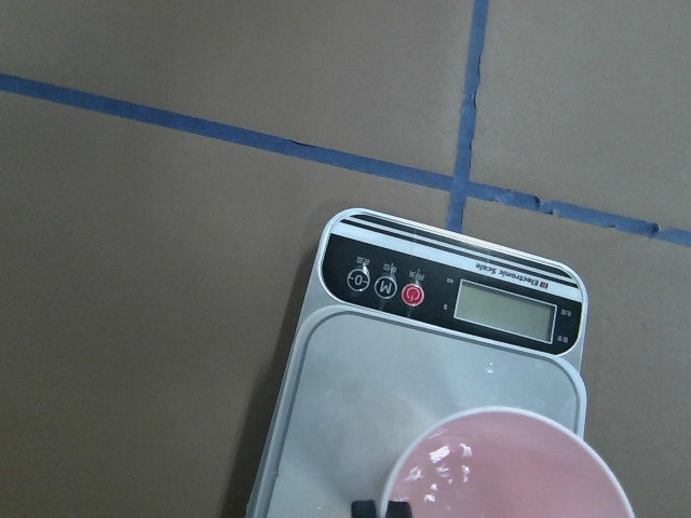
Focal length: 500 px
Q1. What distance separates pixel [98, 236] from the camera?
A1. 264 mm

Q2. What distance separates pixel [587, 82] from the camera?
A2. 326 mm

Q3. What distance separates pixel [363, 196] from the camera?
A3. 288 mm

